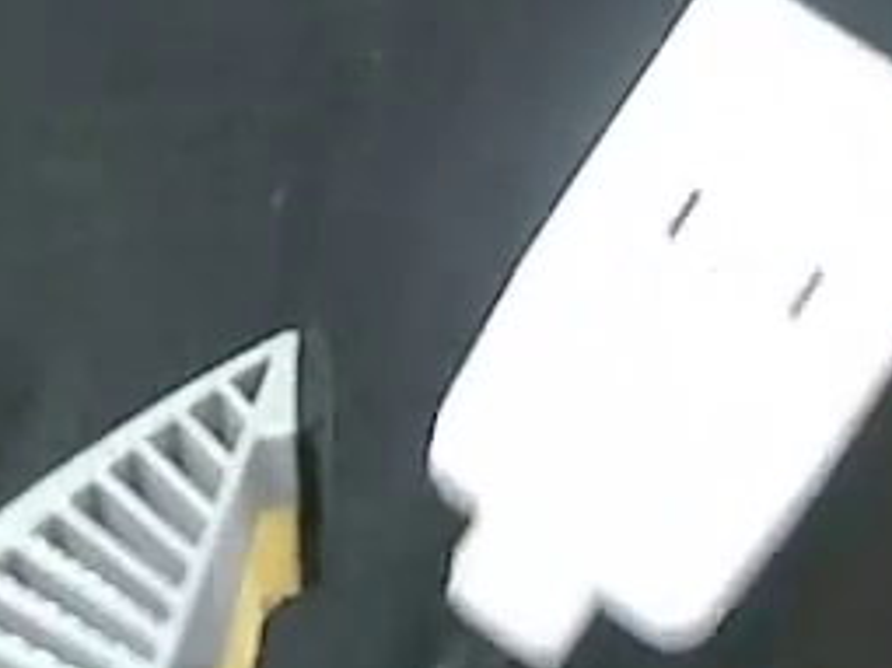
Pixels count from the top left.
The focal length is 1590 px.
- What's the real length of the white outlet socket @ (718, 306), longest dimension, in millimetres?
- 61 mm
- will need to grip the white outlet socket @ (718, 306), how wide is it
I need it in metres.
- 0.031 m
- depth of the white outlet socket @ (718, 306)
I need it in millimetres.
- 136 mm
